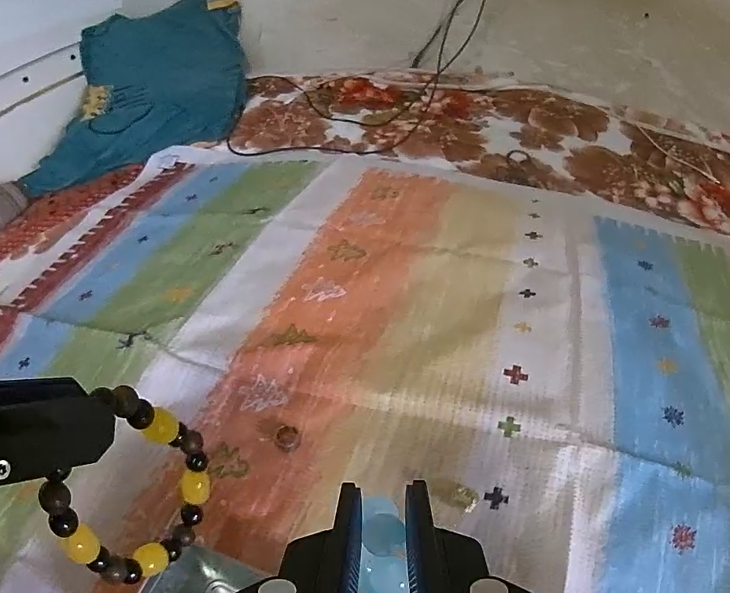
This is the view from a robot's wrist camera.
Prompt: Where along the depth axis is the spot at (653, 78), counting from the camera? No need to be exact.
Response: 730 mm

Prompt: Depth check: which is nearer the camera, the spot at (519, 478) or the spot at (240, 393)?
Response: the spot at (519, 478)

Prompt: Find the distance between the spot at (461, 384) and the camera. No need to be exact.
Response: 362 mm

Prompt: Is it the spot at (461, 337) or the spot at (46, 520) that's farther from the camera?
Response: the spot at (461, 337)

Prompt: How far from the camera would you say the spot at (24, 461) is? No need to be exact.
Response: 86 mm

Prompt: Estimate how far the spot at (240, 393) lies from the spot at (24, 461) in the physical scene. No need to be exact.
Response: 287 mm

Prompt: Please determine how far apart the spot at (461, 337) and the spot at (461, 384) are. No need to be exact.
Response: 55 mm

